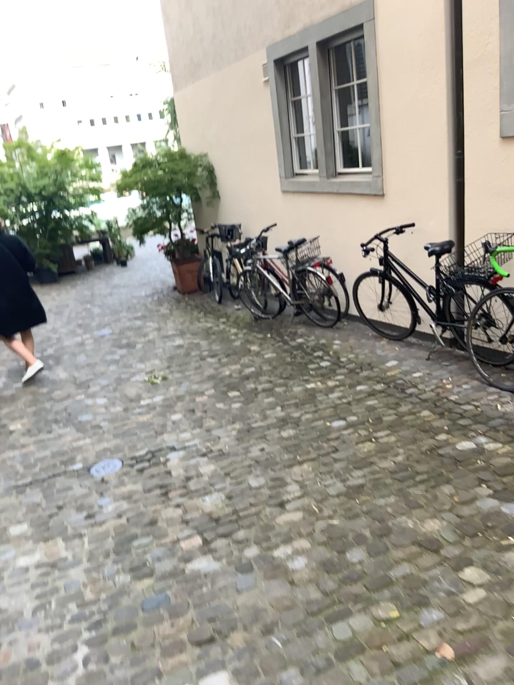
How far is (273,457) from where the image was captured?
3.24 metres

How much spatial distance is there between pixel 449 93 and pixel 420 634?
361 cm

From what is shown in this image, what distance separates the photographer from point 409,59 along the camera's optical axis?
4.43 m

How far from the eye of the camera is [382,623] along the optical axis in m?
1.96

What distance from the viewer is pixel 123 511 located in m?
2.89

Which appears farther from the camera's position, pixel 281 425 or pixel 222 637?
pixel 281 425

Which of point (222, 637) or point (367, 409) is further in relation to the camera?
point (367, 409)

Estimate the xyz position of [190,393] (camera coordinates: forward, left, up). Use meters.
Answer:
(4.48, 0.51, -0.46)

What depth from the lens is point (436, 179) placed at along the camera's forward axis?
14.6ft

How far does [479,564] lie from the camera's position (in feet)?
7.17

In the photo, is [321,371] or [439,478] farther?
[321,371]

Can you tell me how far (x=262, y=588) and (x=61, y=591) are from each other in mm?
836

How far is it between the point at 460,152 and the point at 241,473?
2768 millimetres

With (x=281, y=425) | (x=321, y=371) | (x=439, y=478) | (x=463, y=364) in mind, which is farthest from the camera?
(x=321, y=371)

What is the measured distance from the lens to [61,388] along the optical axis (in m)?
4.98

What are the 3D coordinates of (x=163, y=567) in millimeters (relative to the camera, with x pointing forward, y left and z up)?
(2430, 392, -984)

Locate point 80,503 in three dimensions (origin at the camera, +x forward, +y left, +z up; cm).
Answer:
(301, 92, -88)

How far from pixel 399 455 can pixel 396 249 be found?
2.40m

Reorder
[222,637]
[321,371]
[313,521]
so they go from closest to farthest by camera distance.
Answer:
1. [222,637]
2. [313,521]
3. [321,371]

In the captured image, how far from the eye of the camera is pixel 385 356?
4.80 metres

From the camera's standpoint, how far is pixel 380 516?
2564mm

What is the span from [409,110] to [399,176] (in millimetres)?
543

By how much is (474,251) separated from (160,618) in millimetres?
3315
